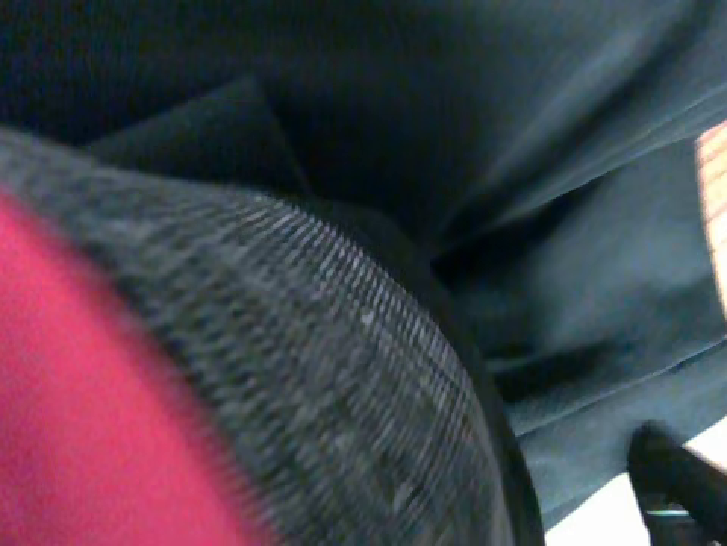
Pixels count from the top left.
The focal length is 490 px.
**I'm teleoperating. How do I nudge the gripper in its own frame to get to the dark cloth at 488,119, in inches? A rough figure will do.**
You'd move 1 inch to the right, 2 inches up and 2 inches forward.

